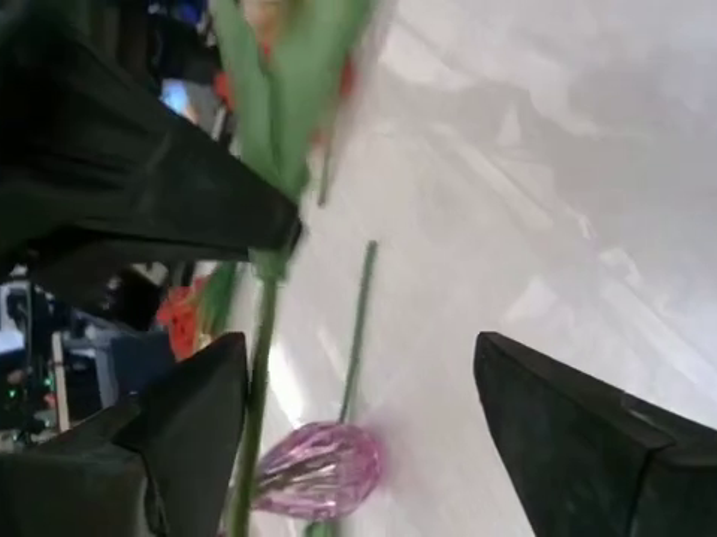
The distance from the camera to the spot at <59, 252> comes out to 12.2 centimeters.
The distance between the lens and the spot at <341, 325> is 34.5 centimeters.
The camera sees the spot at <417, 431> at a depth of 28.4 centimeters.
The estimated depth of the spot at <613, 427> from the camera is 6.7 centimeters.
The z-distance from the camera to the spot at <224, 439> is 8.5 centimeters.
